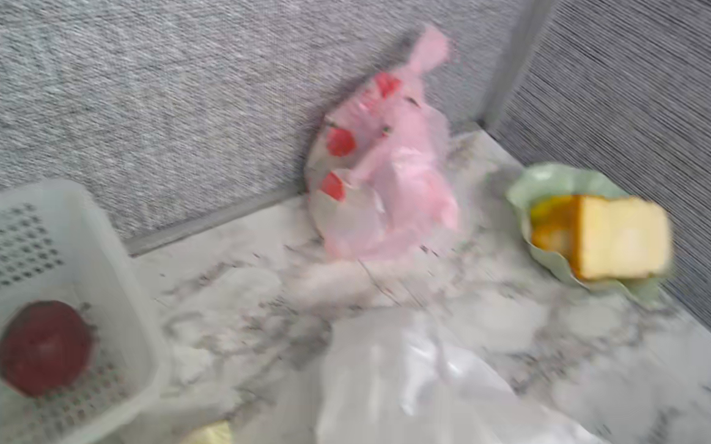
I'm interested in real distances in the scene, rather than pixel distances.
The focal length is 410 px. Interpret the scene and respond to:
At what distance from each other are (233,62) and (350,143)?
0.546 feet

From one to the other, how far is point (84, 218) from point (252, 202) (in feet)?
0.715

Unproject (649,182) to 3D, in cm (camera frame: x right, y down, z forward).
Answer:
(44.3, -5.4, 66.0)

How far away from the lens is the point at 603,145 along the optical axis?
69.8cm

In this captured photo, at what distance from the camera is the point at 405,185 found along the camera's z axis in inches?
18.65

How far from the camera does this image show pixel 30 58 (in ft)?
1.179

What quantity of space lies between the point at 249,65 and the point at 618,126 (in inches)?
22.06

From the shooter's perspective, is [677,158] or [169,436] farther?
[677,158]

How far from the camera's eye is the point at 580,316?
0.563 metres

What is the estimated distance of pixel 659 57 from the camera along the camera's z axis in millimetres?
608

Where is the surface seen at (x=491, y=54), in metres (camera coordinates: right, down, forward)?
(0.241, -0.279, 0.778)

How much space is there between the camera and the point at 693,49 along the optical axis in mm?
579

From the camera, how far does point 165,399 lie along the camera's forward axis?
38.4 centimetres

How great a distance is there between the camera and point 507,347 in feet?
1.659

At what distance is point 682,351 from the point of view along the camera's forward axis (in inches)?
22.21

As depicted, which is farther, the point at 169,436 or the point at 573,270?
the point at 573,270

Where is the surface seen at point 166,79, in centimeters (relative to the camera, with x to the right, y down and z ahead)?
(-21.0, -14.6, 45.0)

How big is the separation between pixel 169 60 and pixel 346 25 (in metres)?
0.233

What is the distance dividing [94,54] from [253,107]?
0.192 meters

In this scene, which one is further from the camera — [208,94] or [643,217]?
[643,217]

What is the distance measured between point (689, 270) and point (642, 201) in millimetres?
190

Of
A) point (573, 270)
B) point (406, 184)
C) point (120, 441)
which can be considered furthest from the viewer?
point (573, 270)

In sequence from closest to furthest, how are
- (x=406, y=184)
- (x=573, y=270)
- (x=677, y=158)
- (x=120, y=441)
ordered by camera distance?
1. (x=120, y=441)
2. (x=406, y=184)
3. (x=573, y=270)
4. (x=677, y=158)
